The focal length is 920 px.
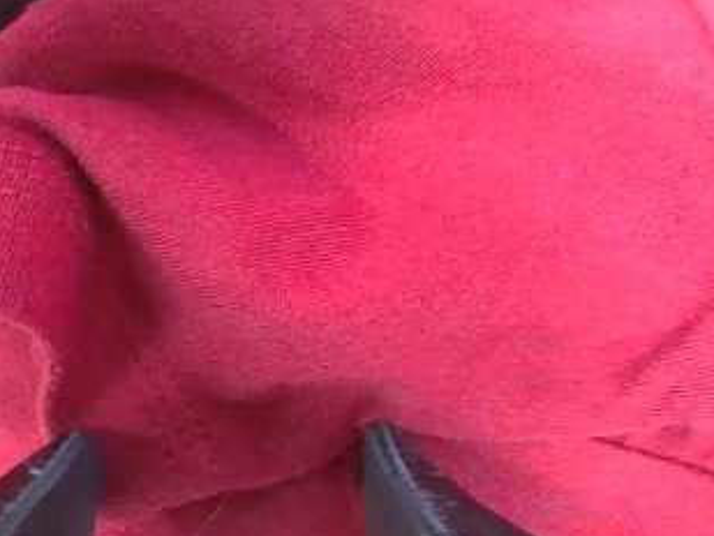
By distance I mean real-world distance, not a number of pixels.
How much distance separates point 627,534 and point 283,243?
2.69 inches

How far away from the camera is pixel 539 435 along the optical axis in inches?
5.30

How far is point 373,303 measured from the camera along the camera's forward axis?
12.9cm

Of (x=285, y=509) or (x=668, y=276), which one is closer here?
(x=668, y=276)

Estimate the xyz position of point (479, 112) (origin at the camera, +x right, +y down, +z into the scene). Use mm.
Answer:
(16, -21, 128)

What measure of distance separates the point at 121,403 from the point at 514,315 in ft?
0.199

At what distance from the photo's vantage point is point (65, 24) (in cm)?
13.2

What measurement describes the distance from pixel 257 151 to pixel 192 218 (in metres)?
0.014

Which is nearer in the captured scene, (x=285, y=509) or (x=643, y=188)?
(x=643, y=188)

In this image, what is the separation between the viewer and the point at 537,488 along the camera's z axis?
0.458 ft

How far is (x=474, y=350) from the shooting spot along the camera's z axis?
0.132m

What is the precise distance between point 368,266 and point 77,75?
0.052 metres

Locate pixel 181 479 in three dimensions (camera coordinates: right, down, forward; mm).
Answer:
(-28, 33, 140)

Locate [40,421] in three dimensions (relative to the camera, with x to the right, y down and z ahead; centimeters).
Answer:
(-5.0, 2.4, 14.0)

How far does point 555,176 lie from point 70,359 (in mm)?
74

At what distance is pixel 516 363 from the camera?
0.131 meters

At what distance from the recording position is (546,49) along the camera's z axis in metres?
0.126

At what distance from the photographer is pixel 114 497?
0.143 metres

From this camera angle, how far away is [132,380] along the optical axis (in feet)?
0.455
